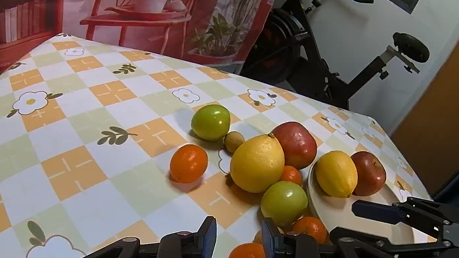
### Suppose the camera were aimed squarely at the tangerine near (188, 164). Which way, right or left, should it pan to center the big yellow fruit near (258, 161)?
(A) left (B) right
B

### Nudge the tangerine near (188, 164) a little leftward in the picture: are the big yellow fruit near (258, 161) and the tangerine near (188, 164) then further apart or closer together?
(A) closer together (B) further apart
B

